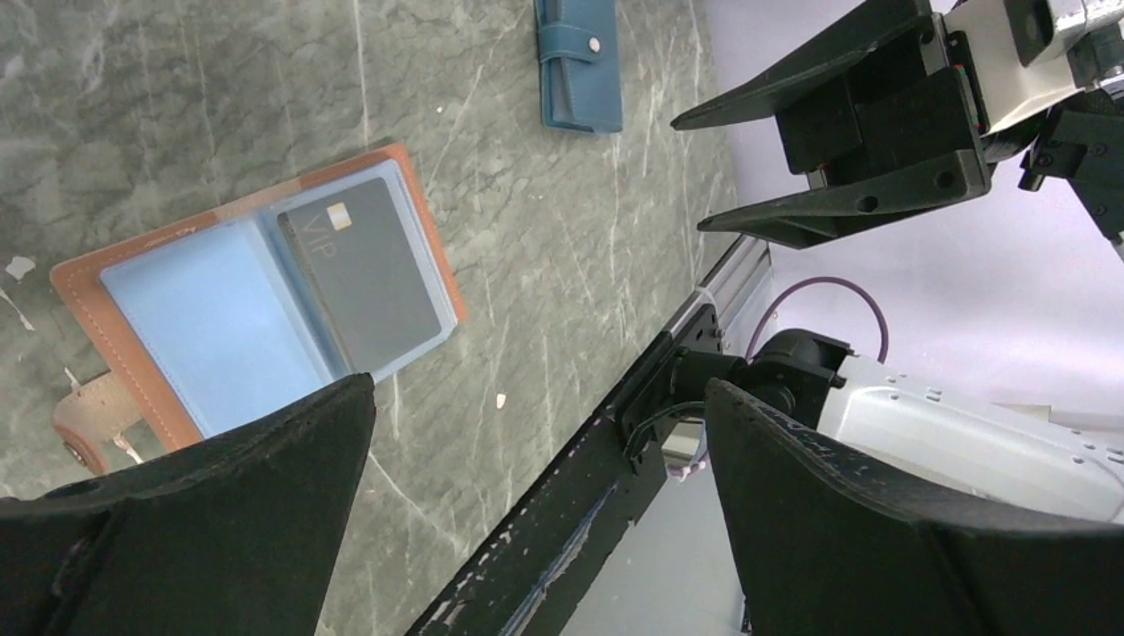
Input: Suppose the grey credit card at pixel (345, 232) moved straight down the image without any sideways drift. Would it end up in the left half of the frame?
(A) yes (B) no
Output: A
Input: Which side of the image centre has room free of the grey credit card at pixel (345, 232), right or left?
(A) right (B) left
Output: A
